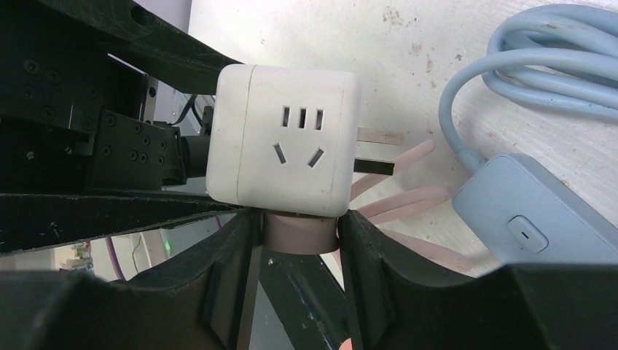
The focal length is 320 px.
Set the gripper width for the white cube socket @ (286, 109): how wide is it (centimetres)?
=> approx. 5.6 cm
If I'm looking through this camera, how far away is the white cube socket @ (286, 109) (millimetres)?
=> approx. 120 mm
